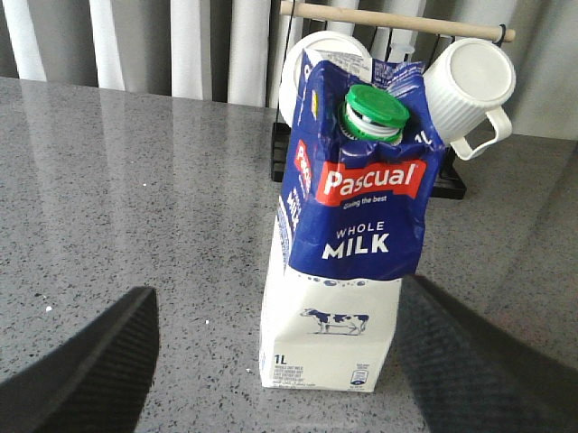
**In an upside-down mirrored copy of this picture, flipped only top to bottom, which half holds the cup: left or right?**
Right.

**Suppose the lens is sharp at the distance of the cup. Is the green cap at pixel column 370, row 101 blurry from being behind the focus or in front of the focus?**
In front of the focus.

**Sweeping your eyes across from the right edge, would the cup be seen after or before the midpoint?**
Before.

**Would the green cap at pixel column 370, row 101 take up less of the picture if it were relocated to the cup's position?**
Yes.

